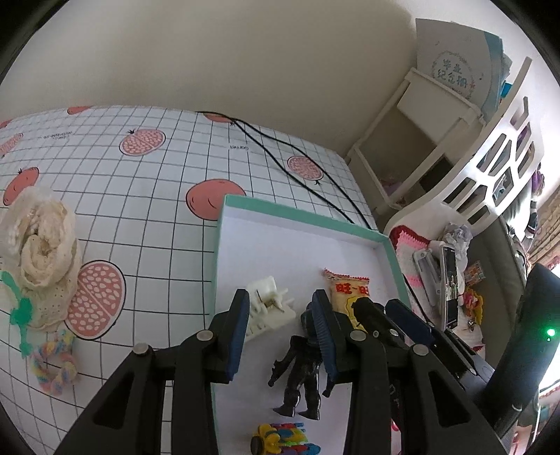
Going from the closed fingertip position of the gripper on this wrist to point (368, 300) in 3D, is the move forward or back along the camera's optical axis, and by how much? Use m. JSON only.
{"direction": "forward", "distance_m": 0.022}

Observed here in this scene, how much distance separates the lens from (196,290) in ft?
0.548

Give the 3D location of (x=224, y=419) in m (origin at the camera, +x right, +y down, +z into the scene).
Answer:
(-0.040, 0.132, 0.114)

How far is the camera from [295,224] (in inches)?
9.47

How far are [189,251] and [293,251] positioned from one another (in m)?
0.106

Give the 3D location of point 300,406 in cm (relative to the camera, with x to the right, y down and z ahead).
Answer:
(1.8, 13.9, 14.1)

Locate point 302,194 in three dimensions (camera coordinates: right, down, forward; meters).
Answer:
(0.033, -0.065, 0.296)

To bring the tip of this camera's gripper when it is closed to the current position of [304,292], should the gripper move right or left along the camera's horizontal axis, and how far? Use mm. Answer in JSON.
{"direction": "right", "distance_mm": 26}

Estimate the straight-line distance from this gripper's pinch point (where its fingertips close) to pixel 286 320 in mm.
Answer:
18

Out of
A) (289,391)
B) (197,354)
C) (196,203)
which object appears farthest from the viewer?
(196,203)

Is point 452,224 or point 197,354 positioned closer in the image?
point 197,354

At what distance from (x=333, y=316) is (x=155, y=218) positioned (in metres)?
0.180

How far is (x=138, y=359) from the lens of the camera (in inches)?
2.24

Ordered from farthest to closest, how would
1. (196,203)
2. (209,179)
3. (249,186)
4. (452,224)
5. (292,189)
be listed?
(452,224) > (292,189) > (249,186) > (209,179) > (196,203)

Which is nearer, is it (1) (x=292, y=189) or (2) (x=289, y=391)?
(2) (x=289, y=391)

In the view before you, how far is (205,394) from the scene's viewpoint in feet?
0.159

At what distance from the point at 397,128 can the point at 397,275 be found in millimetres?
411

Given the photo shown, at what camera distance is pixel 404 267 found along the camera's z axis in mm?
330

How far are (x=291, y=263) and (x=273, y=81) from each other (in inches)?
14.70

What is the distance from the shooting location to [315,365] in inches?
5.74

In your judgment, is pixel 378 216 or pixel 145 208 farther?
pixel 378 216

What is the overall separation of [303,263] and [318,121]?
381 millimetres

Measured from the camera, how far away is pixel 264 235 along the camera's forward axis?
224 millimetres

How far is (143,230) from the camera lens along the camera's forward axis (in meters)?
0.172

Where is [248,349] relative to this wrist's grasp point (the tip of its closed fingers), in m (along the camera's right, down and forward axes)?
(-0.024, 0.052, 0.025)

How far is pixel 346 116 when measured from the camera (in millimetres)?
434
